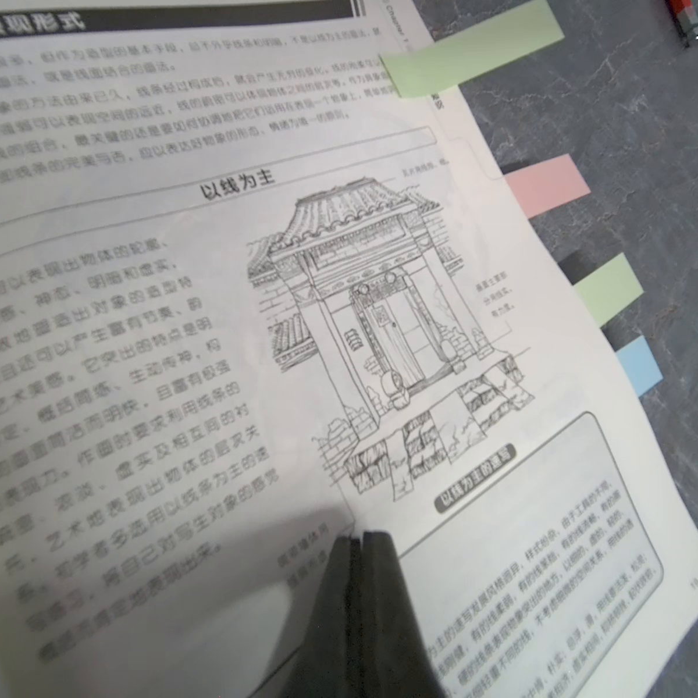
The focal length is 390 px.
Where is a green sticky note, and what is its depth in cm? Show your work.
Position in the image: (465, 52)
Edges: (466, 30), (482, 73)
Span in pixels = √((482 - 466)² + (73 - 30)²) = 46 px
Actual span ≈ 1.8 cm
Distance = focal length · actual span / span in pixels = 390 · 1.8 / 46 = 15.3 cm
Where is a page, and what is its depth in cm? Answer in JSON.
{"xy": [241, 335], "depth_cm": 10.3}
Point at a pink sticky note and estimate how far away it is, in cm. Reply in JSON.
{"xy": [547, 185], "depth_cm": 16.0}
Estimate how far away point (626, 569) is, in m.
0.129
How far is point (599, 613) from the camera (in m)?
0.122
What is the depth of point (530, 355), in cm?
13.7
